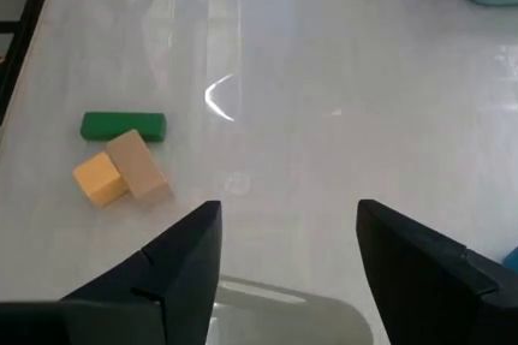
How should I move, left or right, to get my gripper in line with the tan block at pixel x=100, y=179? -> That's left.
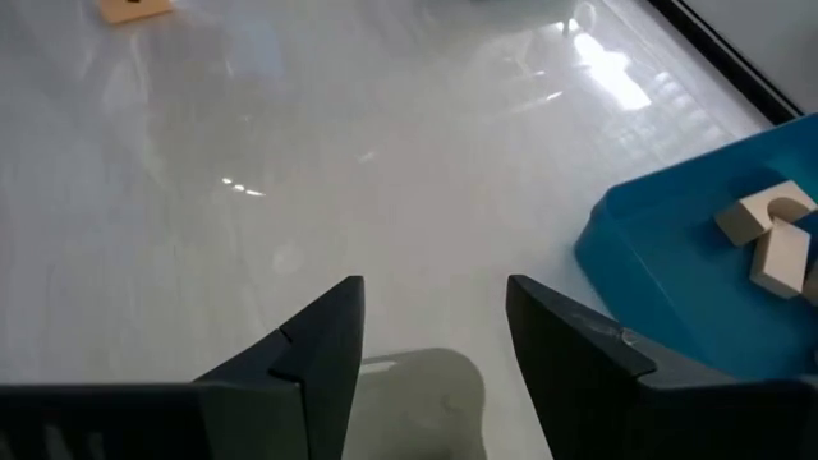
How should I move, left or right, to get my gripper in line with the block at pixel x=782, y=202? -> That's right.
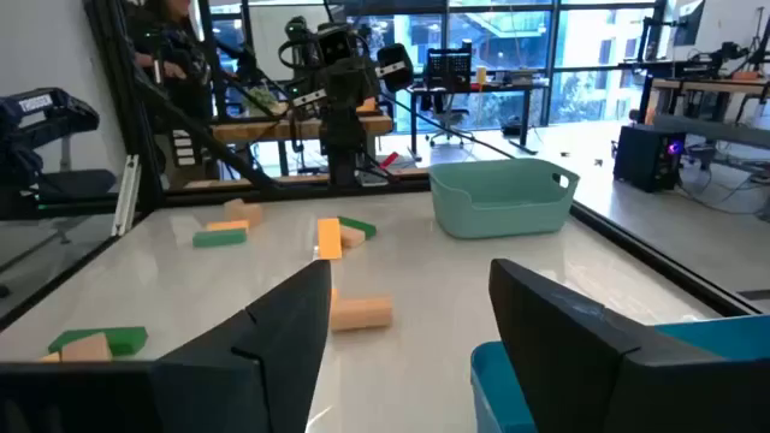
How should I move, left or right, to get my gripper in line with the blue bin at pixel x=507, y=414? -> That's right.
